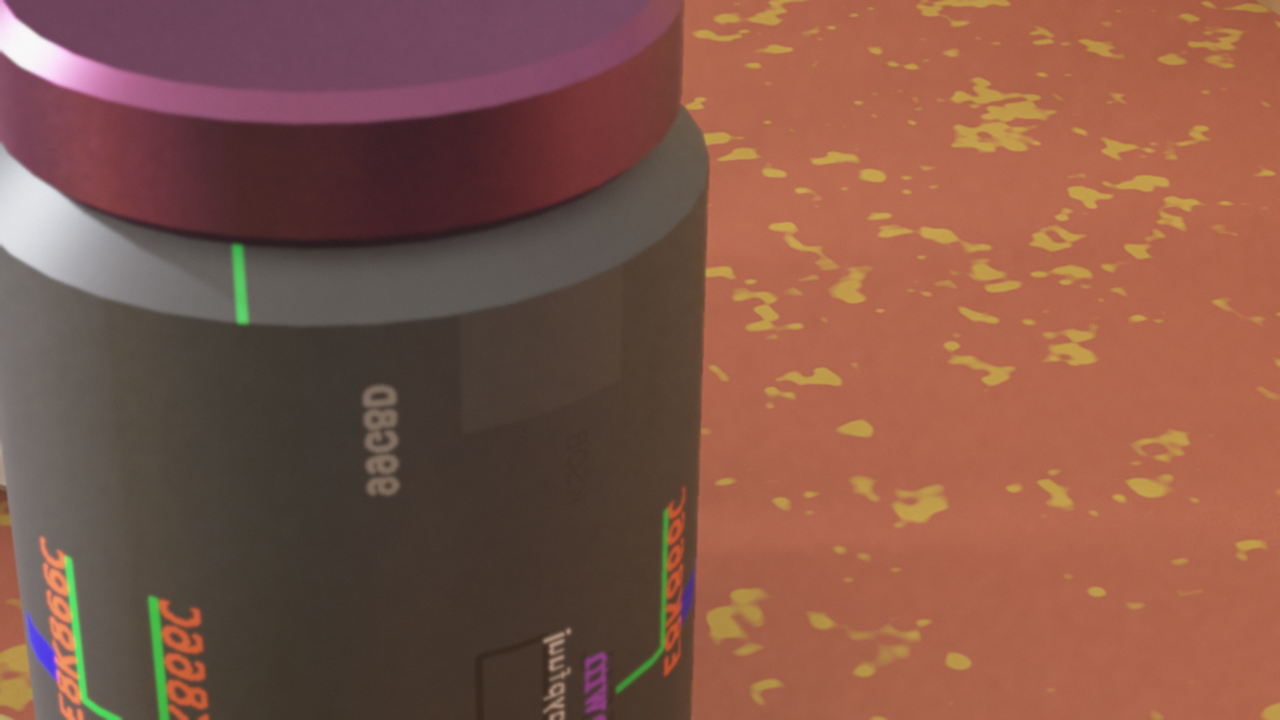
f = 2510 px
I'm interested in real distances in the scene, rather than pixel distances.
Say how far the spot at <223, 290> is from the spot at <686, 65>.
about 0.372 m

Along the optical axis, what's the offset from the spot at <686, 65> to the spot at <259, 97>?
about -0.371 m

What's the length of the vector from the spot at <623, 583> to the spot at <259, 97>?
about 0.065 m

